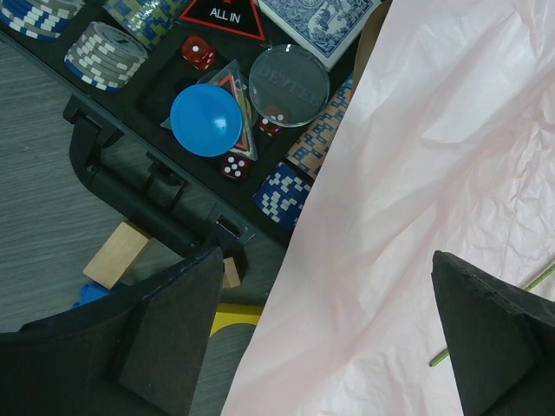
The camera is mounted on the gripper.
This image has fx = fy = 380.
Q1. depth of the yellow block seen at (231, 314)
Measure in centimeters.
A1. 30.7 cm

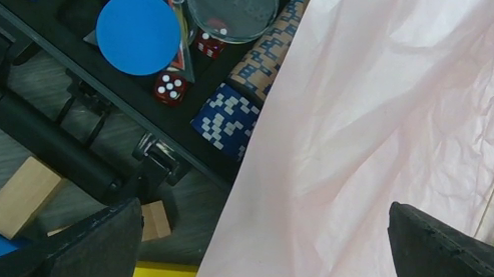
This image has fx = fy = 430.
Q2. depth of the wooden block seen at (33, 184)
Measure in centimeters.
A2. 27.6 cm

